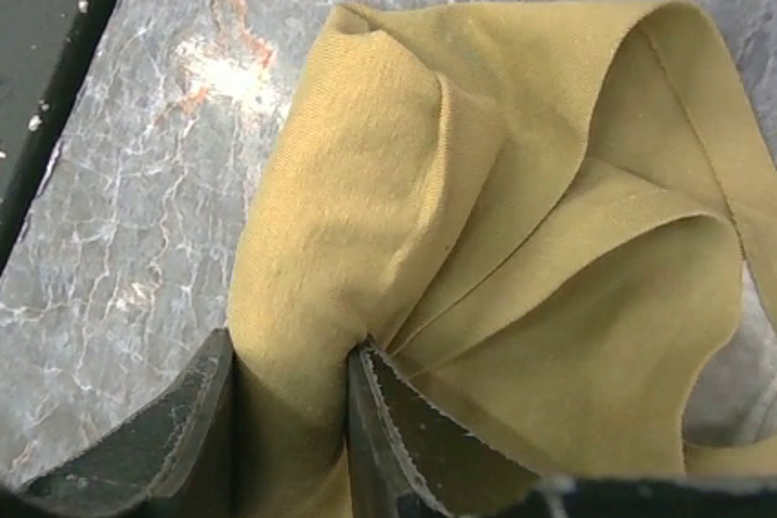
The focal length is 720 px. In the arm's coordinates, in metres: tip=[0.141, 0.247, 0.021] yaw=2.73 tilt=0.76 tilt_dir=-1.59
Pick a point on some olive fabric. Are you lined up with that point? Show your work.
Olive fabric: pixel (528, 194)
Spot straight below the gripper: (293, 354)
Gap right in the image ≈ 0.045 m
Gap up in the image ≈ 0.035 m
Image right, in the arm's axes = (cos(yaw), sin(yaw)) = (cos(2.73), sin(2.73)) = (-0.916, 0.400)
Image up, in the arm's axes = (-sin(yaw), cos(yaw)) = (-0.400, -0.916)
Move = gap right × image right + gap up × image up = 0.045 × (-0.916, 0.400) + 0.035 × (-0.400, -0.916) = (-0.055, -0.014) m
New position = tip + move = (0.141, 0.247) + (-0.055, -0.014) = (0.086, 0.233) m
Length of the move = √((-0.055)² + (-0.014)²) = 0.057 m
Lined up (within 0.02 m)? 0.057 ≥ 0.02, so no
